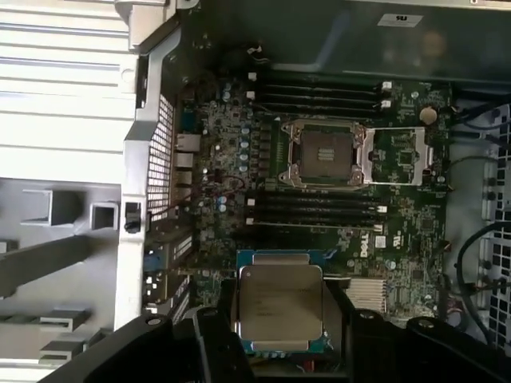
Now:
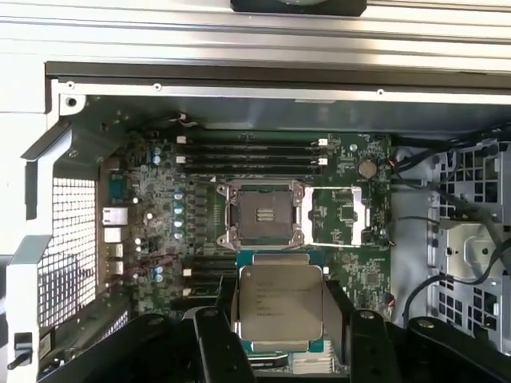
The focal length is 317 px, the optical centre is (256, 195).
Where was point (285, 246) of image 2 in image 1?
[344, 185]
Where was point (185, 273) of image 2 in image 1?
[249, 202]
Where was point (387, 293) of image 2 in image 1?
[441, 240]
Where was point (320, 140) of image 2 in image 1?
[384, 83]
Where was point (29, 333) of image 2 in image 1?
[139, 204]
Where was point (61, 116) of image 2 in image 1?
[177, 10]
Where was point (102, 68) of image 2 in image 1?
out of view
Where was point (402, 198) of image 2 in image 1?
[460, 149]
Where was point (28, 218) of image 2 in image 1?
[137, 107]
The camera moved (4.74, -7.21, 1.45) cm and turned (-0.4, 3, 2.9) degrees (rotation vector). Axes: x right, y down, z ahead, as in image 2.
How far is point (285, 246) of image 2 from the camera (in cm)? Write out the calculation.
In image 1: (344, 185)
Lens distortion: small
With the camera's turn undone = (344, 185) rotated by (0.4, -3, -2.9) degrees = (326, 179)
Disparity in y = 179 - 246 = -67 px
Pixels from centre = 179 - 195 = -16 px
Depth = (focal length * move down - pixels from centre * move ahead) / disparity = (317 * (-7.21) - (-16) * 1.45) / (-67) = (-2285.57 - (-23.2)) / (-67) = -2262.37 / (-67) = 33.8 cm
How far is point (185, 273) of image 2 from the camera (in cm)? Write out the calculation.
In image 1: (249, 202)
Lens distortion: small
With the camera's turn undone = (249, 202) rotated by (0.4, -3, -2.9) degrees = (233, 201)
Disparity in y = 201 - 273 = -72 px
Pixels from centre = 201 - 195 = 6 px
Depth = (focal length * move down - pixels from centre * move ahead) / disparity = (317 * (-7.21) - 6 * 1.45) / (-72) = (-2285.57 - 8.7) / (-72) = -2294.27 / (-72) = 31.9 cm
